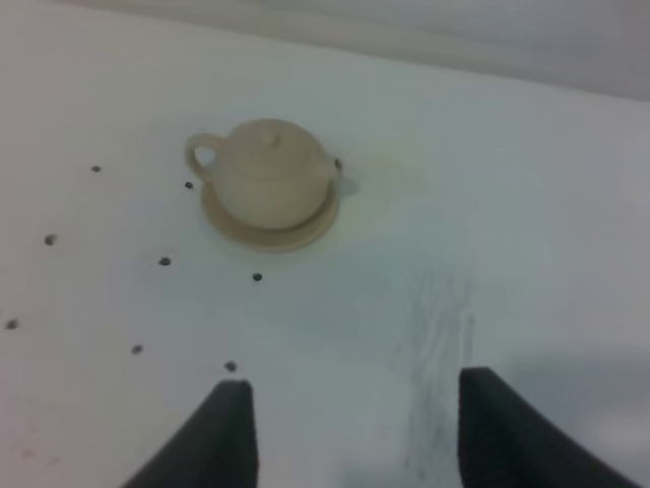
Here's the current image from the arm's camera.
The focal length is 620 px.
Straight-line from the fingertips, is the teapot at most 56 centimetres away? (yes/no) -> yes
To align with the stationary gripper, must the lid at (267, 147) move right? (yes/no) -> yes
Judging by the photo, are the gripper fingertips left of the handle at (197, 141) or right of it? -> right
